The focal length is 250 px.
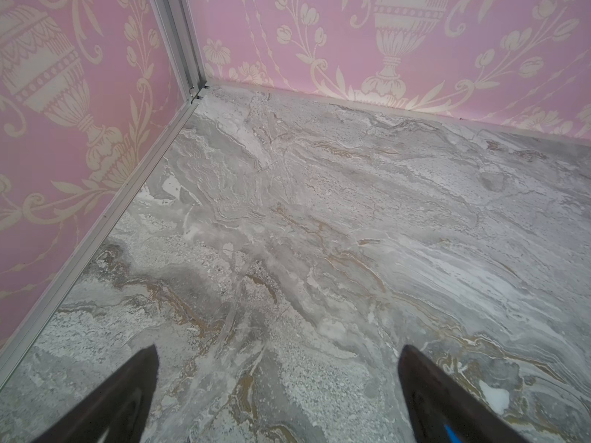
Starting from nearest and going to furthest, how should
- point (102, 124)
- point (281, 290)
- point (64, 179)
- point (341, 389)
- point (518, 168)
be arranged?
point (341, 389) < point (281, 290) < point (64, 179) < point (102, 124) < point (518, 168)

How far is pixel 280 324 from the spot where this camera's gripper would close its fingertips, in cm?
13.5

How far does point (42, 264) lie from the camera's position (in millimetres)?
261

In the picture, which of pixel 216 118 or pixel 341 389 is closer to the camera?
pixel 341 389

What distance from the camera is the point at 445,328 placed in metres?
0.23

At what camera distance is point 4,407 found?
0.595 ft

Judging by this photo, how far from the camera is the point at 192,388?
7.71 inches

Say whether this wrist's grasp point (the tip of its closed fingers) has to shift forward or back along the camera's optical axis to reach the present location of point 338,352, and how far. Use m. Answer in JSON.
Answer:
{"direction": "forward", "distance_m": 0.122}

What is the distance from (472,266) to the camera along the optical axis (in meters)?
0.26

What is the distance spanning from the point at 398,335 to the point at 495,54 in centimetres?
35.0

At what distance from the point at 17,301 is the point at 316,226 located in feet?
1.08

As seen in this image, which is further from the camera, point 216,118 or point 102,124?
point 216,118

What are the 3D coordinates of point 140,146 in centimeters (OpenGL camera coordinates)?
(-24.1, 10.9, -36.8)

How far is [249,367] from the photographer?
20.6 centimetres

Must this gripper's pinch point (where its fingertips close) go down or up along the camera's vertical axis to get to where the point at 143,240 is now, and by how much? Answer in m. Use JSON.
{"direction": "up", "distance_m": 0.030}

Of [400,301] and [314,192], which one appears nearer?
[400,301]

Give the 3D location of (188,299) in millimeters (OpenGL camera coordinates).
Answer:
(-102, -69, -230)

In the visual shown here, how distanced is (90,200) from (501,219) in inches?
19.39

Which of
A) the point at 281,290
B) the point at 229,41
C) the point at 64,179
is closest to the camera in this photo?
the point at 281,290

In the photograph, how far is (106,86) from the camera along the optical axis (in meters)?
0.29

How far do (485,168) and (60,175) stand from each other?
0.51 metres

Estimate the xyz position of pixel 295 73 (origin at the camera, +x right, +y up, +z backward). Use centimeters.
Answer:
(-0.1, 22.6, -40.5)

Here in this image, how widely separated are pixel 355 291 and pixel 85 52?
0.38m

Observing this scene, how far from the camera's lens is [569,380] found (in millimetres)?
217

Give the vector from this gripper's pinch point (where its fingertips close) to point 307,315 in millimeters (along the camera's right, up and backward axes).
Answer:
(17, -30, -135)

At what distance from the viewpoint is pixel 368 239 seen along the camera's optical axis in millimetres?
271

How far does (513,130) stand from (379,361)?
373 mm
